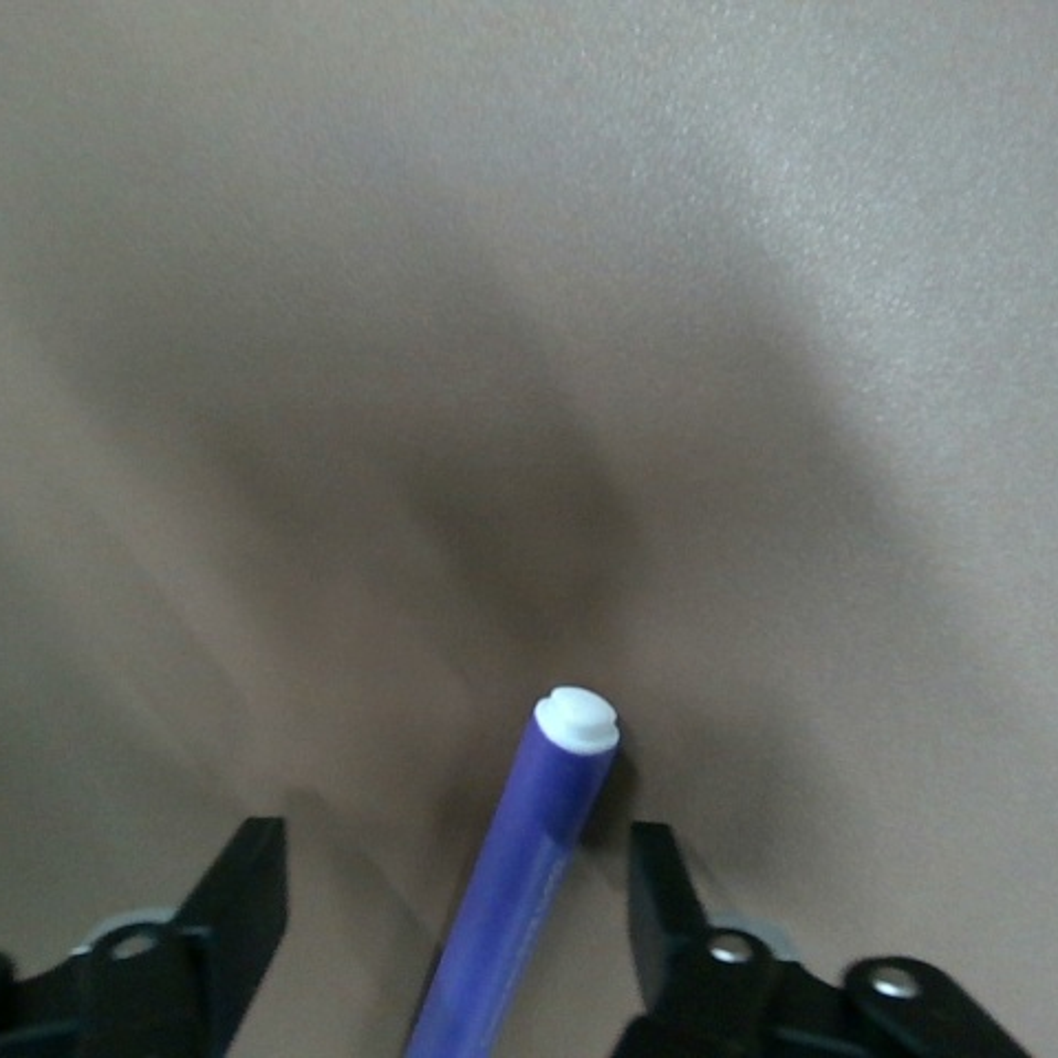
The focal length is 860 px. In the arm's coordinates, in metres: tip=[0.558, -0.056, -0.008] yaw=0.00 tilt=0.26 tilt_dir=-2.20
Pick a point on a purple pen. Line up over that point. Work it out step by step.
Purple pen: pixel (574, 737)
Spot straight below the gripper: (455, 861)
Error right in the image ≈ 0.023 m
Error up in the image ≈ 0.037 m
Image right, in the arm's axes = (cos(yaw), sin(yaw)) = (cos(0.00), sin(0.00)) = (1.000, 0.000)
Image up, in the arm's axes = (-sin(yaw), cos(yaw)) = (0.000, 1.000)
Move = error right × image right + error up × image up = 0.023 × (1.000, 0.000) + 0.037 × (0.000, 1.000) = (0.023, 0.037) m
New position = tip + move = (0.558, -0.056) + (0.023, 0.037) = (0.581, -0.019) m
Length of the move = √(0.023² + 0.037²) = 0.044 m
Lined up before the move (within 0.02 m)? 0.044 ≥ 0.02, so no
